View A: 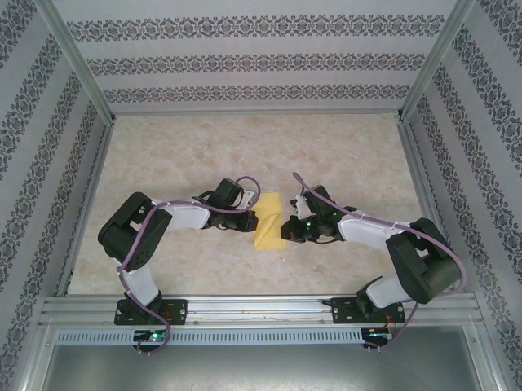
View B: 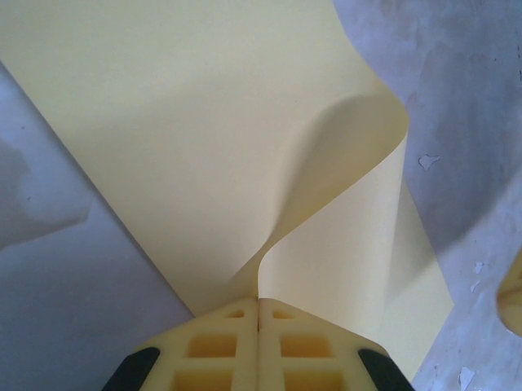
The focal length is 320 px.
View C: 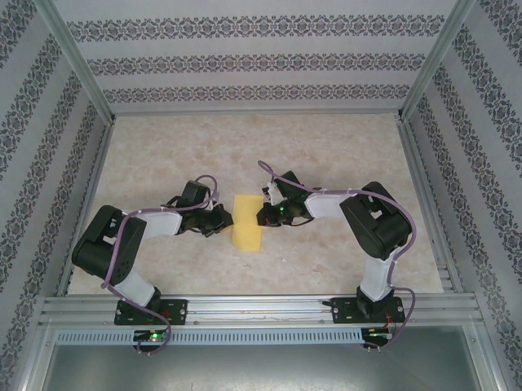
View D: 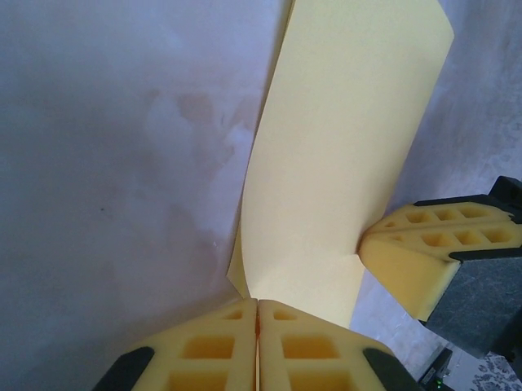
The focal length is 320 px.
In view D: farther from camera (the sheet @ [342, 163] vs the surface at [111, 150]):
sheet @ [342, 163]
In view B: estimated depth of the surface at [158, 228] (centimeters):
8.1
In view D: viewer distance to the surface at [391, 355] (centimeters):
6.3
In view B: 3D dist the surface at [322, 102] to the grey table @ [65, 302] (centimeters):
9.3
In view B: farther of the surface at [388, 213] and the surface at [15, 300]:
surface at [388, 213]
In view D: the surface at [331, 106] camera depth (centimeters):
10.8
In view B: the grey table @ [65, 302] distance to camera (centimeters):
7.1
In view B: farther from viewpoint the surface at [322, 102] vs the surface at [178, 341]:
surface at [322, 102]
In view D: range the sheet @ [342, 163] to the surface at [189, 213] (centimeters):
6.8
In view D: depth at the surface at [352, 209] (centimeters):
13.9
